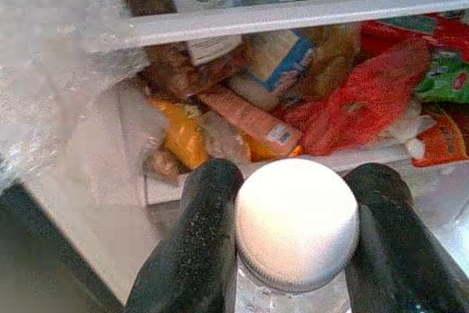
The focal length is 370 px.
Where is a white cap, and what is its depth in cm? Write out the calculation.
Location: (296, 220)
Edges: (297, 159), (297, 292)
Apparent size = 292 - 159 = 133 px
Actual size ≈ 3.0 cm
Distance from the camera = focal length * actual size / apparent size = 370 * 3.0 / 133 = 8.3 cm
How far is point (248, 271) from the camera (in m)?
0.084
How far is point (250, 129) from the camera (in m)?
0.483
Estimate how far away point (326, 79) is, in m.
0.493
